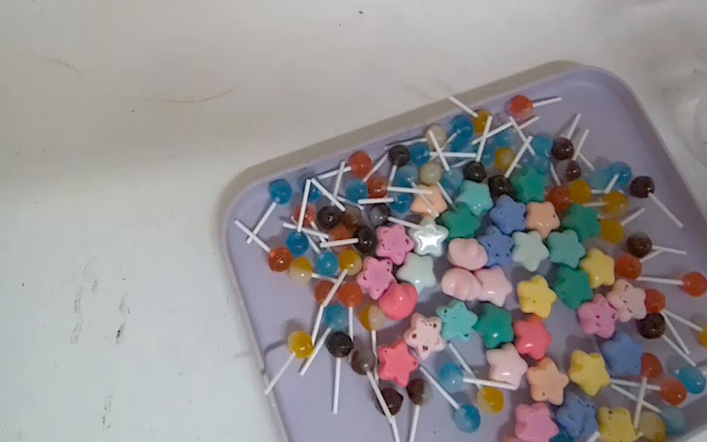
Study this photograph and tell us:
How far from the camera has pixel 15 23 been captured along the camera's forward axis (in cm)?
34.3

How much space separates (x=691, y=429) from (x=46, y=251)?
0.40 meters

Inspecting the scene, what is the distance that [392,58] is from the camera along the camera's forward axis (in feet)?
1.30

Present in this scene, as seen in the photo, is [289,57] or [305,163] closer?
[305,163]

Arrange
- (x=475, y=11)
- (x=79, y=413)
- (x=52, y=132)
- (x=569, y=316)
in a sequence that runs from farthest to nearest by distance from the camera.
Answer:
(x=475, y=11), (x=569, y=316), (x=52, y=132), (x=79, y=413)

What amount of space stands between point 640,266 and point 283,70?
10.32 inches

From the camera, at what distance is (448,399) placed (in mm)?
339

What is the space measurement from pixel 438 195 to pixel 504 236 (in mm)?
47

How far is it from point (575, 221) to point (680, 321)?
0.09 m

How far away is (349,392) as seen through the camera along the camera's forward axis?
13.00 inches

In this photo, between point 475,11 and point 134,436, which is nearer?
point 134,436

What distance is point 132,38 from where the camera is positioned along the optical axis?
0.36m

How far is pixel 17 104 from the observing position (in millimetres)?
331

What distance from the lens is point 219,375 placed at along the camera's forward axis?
12.55 inches

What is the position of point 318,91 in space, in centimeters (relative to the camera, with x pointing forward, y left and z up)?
(37.7, 2.6, 8.5)

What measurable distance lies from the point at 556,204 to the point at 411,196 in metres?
0.10

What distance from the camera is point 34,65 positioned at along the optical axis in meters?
0.34

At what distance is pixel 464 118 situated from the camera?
0.38 meters

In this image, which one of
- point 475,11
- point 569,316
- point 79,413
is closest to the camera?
point 79,413

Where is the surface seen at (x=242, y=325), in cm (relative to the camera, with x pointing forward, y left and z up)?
(32.8, 6.8, -5.7)

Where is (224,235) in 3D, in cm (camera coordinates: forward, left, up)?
(33.0, 8.0, -0.8)

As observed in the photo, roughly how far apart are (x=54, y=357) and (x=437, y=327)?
0.22 meters

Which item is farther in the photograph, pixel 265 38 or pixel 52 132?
pixel 265 38
